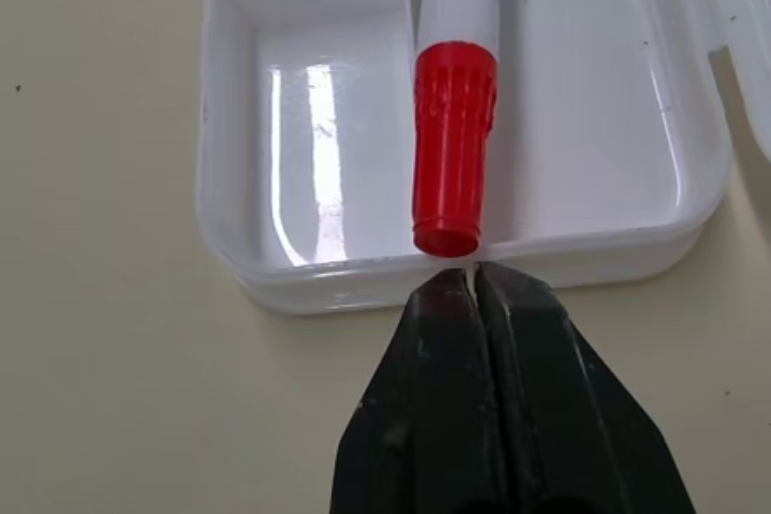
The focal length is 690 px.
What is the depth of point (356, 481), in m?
0.063
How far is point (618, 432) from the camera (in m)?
0.065
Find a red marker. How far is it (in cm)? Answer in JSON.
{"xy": [459, 18], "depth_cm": 11.4}
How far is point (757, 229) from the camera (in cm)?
11.8
